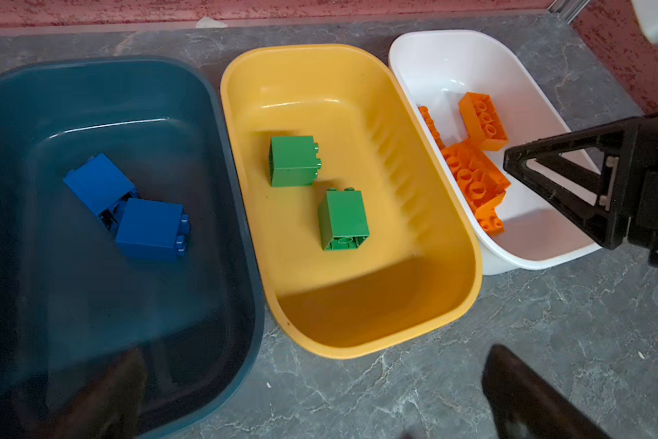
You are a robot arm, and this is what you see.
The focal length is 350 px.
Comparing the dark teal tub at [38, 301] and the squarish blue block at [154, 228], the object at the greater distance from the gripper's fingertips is the dark teal tub.
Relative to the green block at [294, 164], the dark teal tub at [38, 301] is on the left in the image.
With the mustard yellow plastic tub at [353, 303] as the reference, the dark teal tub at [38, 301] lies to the left in the picture.
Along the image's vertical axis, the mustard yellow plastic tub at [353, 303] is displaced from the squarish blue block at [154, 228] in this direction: down.
